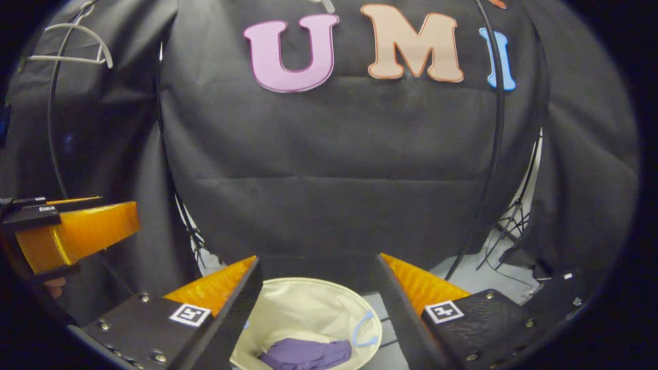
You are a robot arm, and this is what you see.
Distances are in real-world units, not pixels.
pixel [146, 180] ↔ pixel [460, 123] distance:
106.7 cm
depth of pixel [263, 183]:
67.8 cm
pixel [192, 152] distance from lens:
60.6 cm
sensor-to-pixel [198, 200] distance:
68.3 cm
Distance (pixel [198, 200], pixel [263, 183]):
27.1 cm
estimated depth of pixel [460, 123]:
60.1 cm
